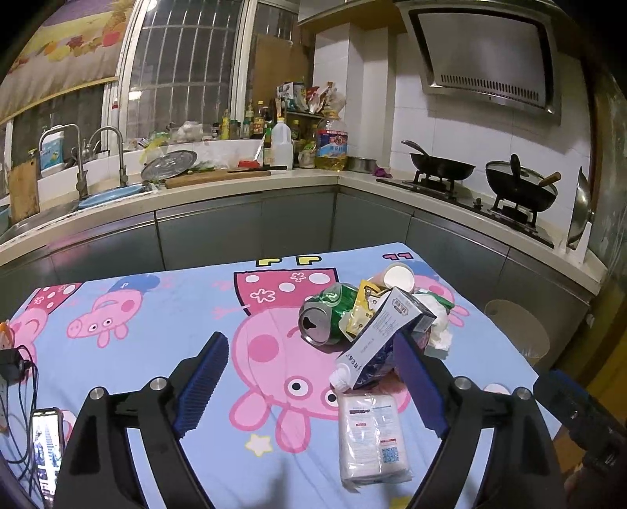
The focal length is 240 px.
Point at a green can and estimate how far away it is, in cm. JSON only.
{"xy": [321, 313], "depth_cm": 30.7}
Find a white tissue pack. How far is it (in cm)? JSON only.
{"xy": [373, 455], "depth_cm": 16.8}
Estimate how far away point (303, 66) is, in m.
1.212
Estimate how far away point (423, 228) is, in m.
0.776
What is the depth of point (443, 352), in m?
0.313
